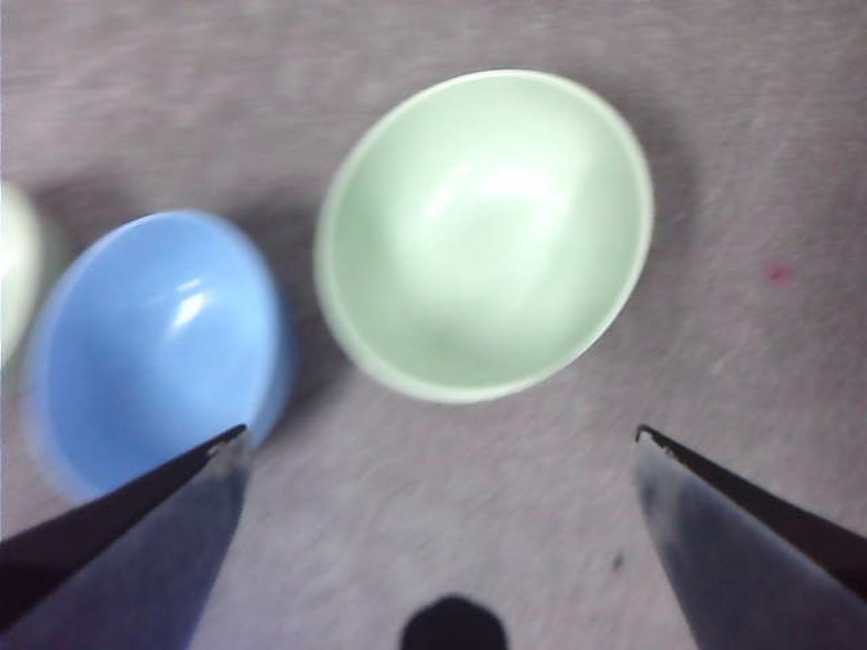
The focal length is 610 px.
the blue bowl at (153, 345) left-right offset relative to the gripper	Left by 15.9 cm
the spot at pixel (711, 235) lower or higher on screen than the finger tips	Higher
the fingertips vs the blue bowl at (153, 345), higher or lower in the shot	Lower
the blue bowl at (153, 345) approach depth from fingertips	19.6 cm
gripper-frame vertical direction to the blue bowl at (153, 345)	Down
